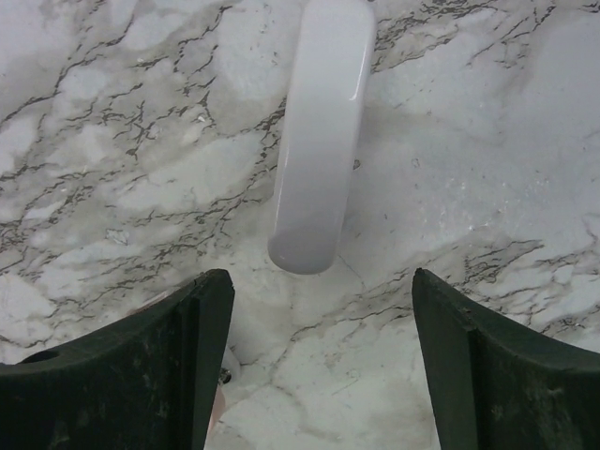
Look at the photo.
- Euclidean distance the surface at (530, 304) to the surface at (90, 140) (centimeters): 23.0
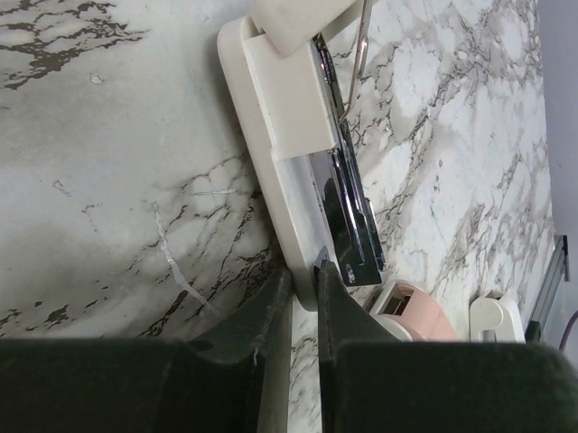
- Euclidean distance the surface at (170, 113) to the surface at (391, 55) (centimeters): 14.2
